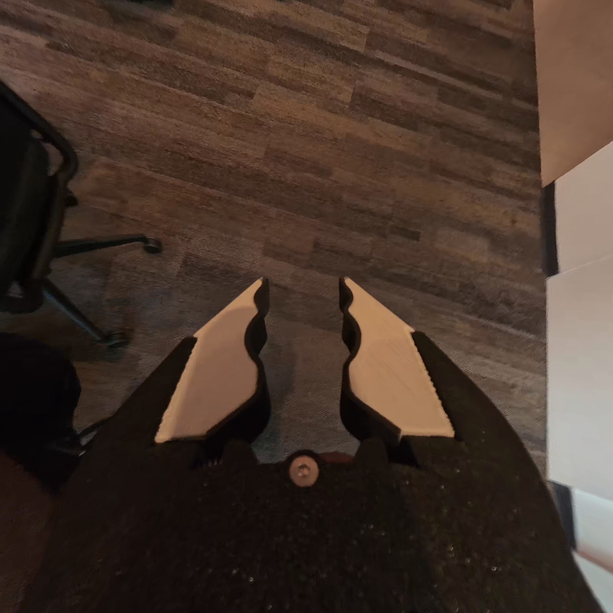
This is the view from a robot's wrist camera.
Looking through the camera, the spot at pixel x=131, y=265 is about 1020 millimeters away.
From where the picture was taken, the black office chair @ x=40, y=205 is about 639 millimeters away.
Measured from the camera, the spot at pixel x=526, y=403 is 1118 millimeters away.
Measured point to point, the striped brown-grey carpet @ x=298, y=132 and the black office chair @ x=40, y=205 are 1145 millimeters apart.
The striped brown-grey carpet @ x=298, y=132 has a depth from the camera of 1342 millimeters.
